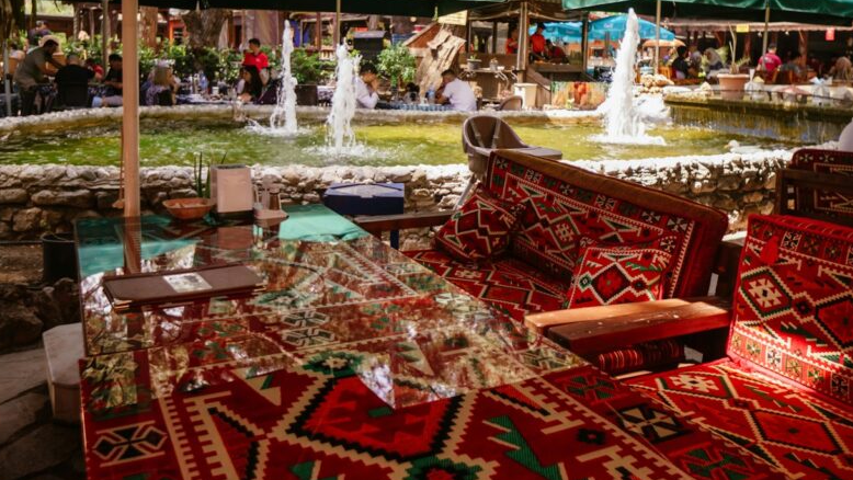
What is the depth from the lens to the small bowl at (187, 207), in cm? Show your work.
Edges: (163, 206), (212, 204)
Real size parallel to the image plane ≈ 19.7 cm
Size in pixels = sqrt((212 - 163)^2 + (206 - 204)^2) = 49 px
Focal length ≈ 740 px
Depth = focal length * real size / size in pixels = 740 * 19.7 / 49 = 297.5 cm
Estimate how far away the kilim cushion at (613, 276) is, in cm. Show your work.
Edges: (571, 277), (665, 277)
Real size parallel to the image plane ≈ 34.1 cm
Size in pixels = 665 - 571 = 94 px
Depth = focal length * real size / size in pixels = 740 * 34.1 / 94 = 268.4 cm
